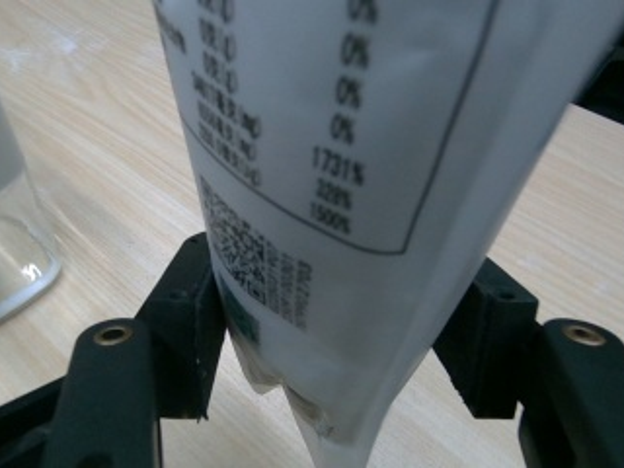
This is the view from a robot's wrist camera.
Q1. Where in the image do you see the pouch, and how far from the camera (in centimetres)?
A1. (342, 147), 4.4 cm

